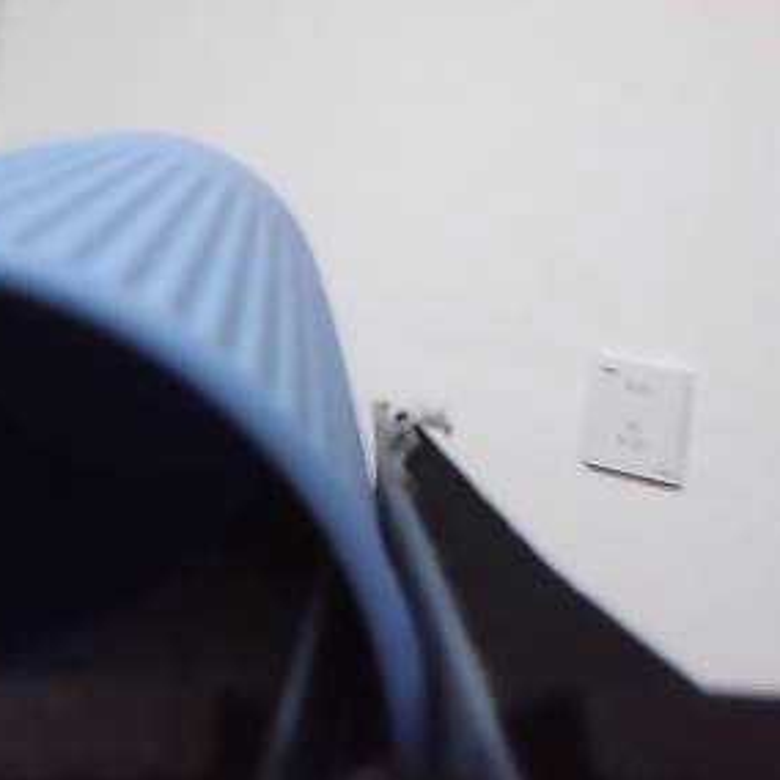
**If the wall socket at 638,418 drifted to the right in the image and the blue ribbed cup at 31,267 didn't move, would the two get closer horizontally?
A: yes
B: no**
B

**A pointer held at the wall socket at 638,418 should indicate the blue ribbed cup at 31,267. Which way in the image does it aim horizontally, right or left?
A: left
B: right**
A

